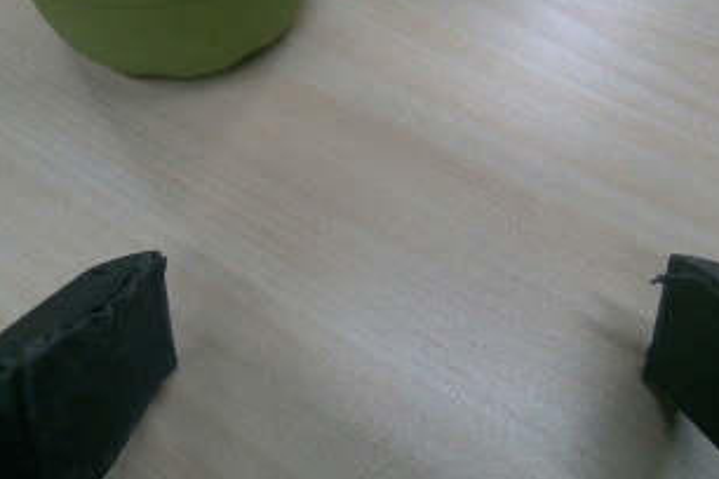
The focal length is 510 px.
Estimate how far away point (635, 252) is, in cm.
11.0
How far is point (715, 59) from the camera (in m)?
0.14
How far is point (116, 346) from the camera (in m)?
0.07
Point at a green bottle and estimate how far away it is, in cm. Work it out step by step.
Position in the image: (165, 15)
Edges: (43, 15), (294, 15)
Span in the image = 294 - 43 = 251 px
Physical span ≈ 5.7 cm
Distance = focal length · physical span / span in the image = 510 · 5.7 / 251 = 11.6 cm
